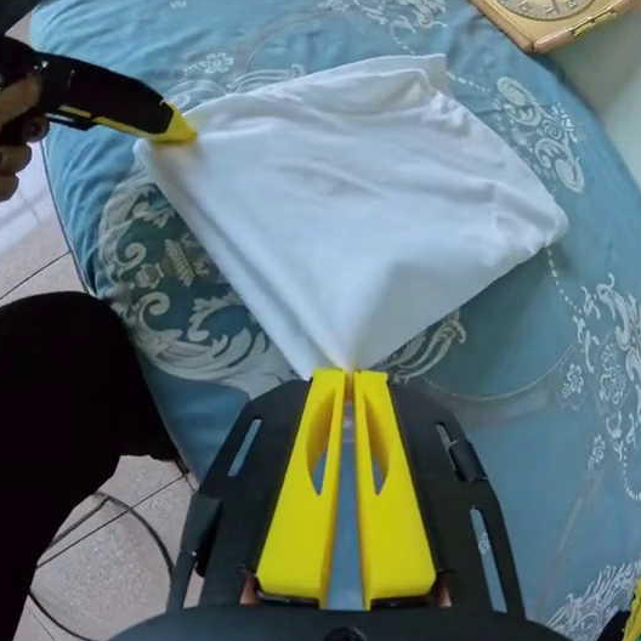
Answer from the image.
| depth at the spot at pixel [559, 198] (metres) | 0.547 |
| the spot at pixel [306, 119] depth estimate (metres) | 0.397 |
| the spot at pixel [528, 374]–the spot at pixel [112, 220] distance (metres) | 0.579 |
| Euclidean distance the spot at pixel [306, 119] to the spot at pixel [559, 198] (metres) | 0.496 |
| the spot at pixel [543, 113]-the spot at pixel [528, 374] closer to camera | spot at pixel [528, 374] |
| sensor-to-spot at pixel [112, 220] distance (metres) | 0.348 |
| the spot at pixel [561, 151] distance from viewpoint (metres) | 0.589 |
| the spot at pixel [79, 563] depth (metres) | 0.747 |
